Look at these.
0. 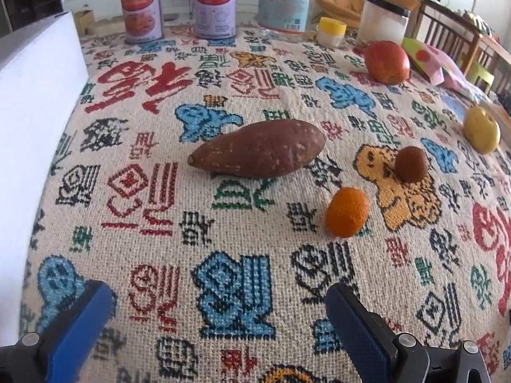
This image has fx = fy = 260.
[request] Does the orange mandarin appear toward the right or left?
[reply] right
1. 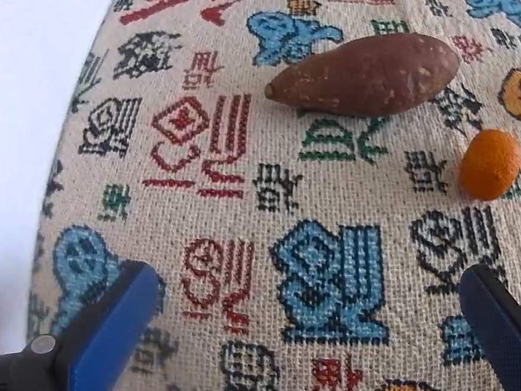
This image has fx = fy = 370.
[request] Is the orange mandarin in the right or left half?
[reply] right
